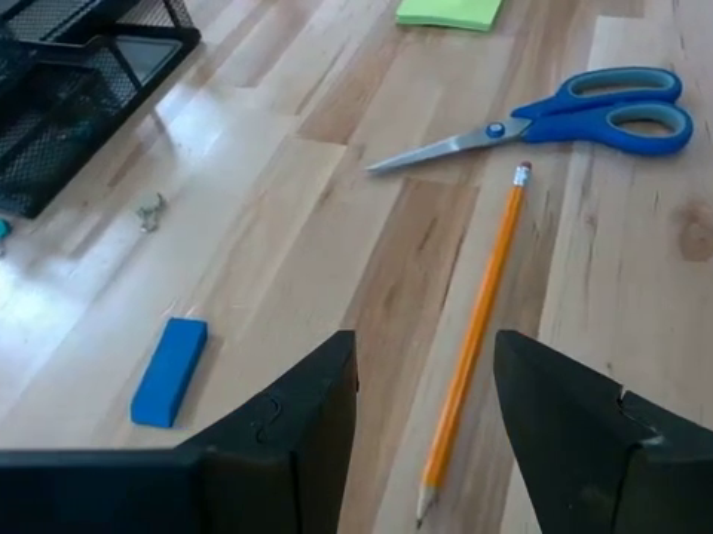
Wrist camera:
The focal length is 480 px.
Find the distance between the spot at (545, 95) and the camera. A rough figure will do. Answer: 30cm
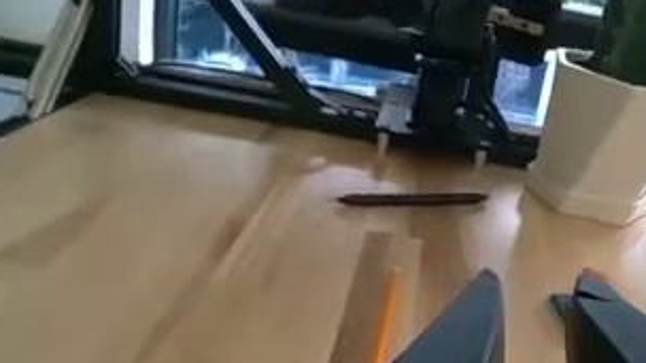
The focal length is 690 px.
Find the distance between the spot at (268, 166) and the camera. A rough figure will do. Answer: 65cm
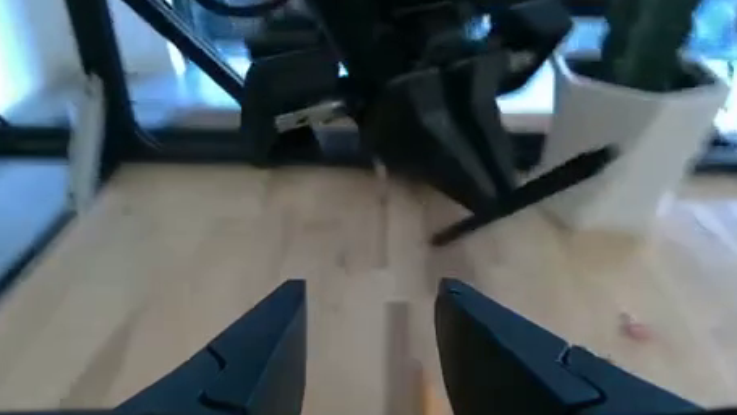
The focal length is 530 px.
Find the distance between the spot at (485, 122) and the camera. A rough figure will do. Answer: 26cm
